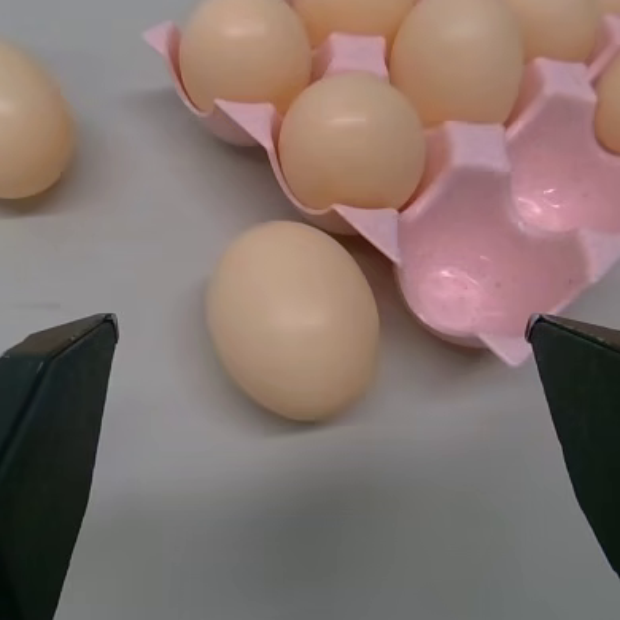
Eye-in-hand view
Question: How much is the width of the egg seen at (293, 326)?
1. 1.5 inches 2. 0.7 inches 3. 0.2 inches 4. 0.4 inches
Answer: 1

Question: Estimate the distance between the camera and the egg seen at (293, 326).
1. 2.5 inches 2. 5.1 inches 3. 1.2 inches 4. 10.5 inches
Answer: 2

